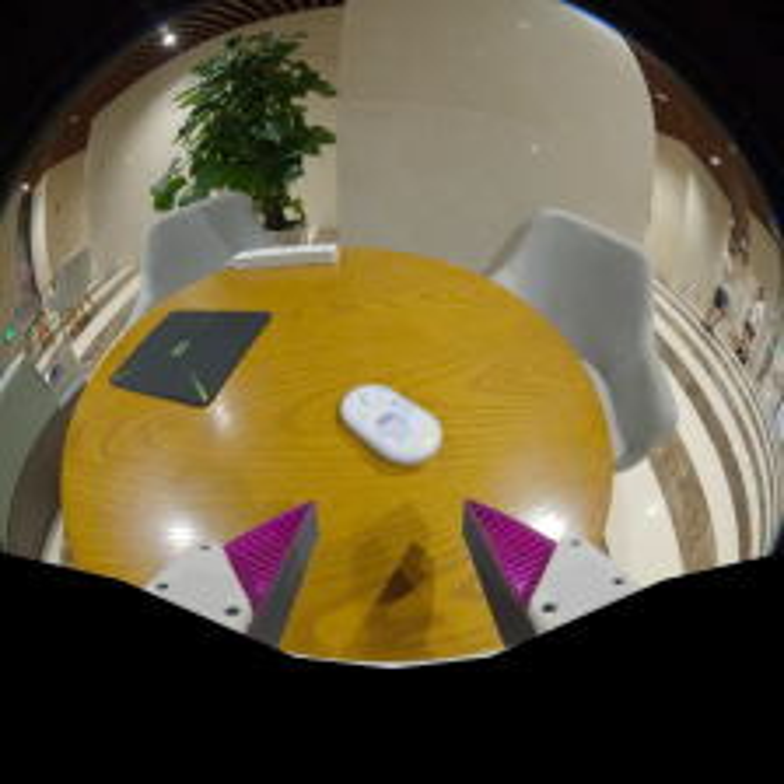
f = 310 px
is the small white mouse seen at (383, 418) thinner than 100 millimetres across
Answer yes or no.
yes
